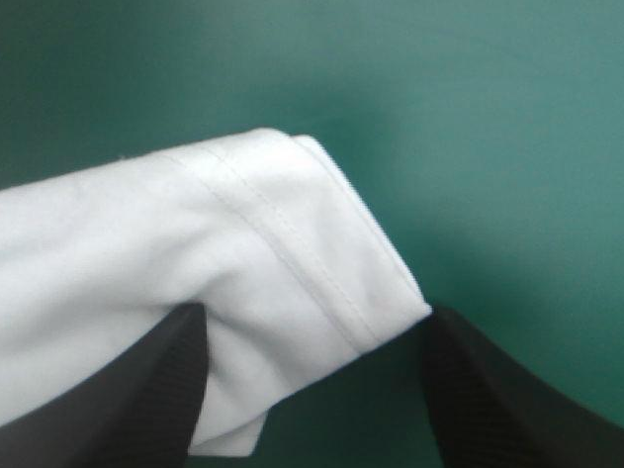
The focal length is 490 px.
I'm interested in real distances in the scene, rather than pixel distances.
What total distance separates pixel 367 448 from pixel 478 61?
0.329ft

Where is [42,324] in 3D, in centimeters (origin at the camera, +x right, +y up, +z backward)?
(-5.9, -2.0, -10.9)

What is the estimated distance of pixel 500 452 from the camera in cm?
8.0

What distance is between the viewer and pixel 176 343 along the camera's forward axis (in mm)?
99

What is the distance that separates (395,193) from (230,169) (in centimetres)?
3.8

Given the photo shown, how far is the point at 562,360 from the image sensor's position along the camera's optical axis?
0.12m

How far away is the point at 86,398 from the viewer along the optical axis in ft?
0.26

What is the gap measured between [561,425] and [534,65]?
74 millimetres

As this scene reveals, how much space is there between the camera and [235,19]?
10.7 cm

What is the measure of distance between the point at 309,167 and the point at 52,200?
0.191 ft

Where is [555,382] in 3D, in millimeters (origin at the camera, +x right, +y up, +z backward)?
(60, -37, -124)

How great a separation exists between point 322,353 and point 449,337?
0.099ft

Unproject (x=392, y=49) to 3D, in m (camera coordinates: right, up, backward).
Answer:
(0.018, 0.041, -0.107)

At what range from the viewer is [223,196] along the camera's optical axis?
109mm

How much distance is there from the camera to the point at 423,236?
0.12m

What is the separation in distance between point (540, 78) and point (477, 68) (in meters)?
0.01

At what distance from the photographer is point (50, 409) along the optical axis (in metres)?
0.07

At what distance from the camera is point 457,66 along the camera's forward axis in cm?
10.7
